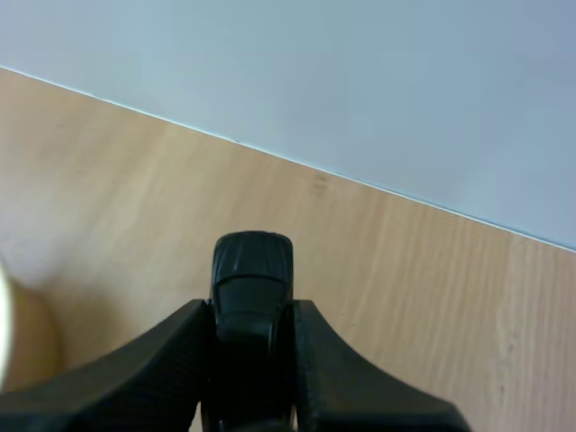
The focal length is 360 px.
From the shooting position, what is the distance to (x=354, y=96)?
18.4cm

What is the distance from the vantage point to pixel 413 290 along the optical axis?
0.716 ft

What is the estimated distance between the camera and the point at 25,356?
17.4cm

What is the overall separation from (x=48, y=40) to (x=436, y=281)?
0.319 metres

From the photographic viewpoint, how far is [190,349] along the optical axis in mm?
93

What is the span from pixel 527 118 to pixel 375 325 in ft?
0.437

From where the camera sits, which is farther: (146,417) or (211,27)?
(211,27)

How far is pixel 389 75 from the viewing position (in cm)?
16.3

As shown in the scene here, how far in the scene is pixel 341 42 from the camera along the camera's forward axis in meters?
0.158

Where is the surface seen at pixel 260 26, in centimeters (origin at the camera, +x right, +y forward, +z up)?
(-1.3, 16.9, 9.0)

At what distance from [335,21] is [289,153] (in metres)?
0.117

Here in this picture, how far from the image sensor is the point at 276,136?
24.7 centimetres

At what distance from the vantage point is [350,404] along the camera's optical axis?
5.3 centimetres

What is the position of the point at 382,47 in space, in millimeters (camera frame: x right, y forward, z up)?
(40, 152, 72)

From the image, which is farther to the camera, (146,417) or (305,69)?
(305,69)

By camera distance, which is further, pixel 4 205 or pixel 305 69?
pixel 4 205

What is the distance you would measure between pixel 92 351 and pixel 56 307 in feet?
0.135
